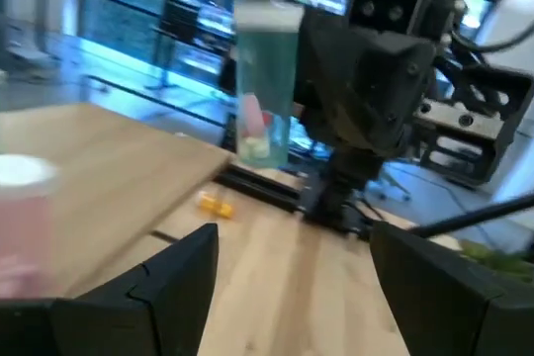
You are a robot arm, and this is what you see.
move to the pink bottle at (10,179) in tool frame (meters; count right and down and forward as positive):
(-0.11, -0.01, 0.02)
